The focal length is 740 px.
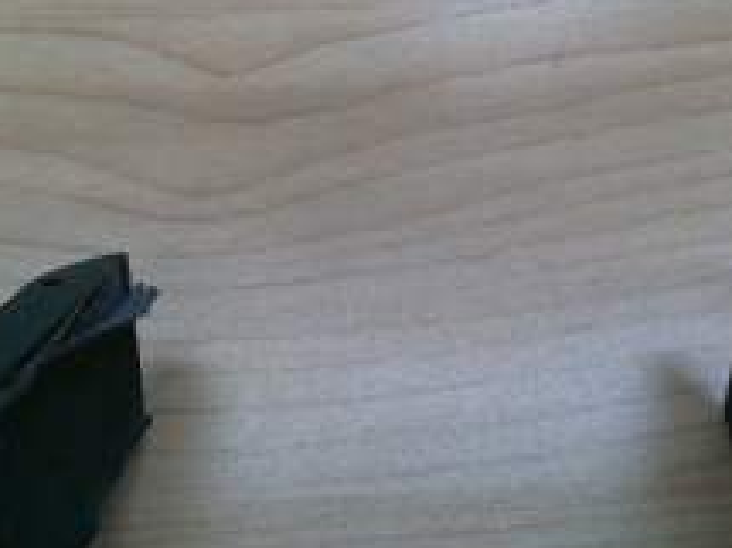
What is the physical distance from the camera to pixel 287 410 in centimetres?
10.4

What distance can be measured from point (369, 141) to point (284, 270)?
0.03m

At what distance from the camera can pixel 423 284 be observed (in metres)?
0.11

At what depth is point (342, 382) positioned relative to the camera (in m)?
0.11

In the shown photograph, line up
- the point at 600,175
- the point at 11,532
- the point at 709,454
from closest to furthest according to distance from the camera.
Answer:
the point at 11,532 → the point at 709,454 → the point at 600,175

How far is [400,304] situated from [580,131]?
45mm

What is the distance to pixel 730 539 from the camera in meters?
0.10

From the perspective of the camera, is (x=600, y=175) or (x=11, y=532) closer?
(x=11, y=532)

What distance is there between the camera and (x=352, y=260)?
0.12m

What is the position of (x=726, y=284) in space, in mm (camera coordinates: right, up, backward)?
(55, -2, -113)

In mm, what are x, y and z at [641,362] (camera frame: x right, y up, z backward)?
(40, -13, -107)

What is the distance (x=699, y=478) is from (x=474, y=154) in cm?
6.0

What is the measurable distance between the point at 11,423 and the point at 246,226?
0.198 ft

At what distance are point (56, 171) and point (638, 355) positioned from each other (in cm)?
9.7

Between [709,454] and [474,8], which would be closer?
[709,454]

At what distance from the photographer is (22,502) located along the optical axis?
0.06 m

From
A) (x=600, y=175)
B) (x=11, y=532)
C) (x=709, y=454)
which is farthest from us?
(x=600, y=175)

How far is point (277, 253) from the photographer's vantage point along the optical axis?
11.6cm

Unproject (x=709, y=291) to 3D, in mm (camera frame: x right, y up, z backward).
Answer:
(52, -3, -113)

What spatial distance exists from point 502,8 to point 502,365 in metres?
0.07

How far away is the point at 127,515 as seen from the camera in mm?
99

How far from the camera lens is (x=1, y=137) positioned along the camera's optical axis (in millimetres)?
127

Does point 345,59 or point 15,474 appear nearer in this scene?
point 15,474
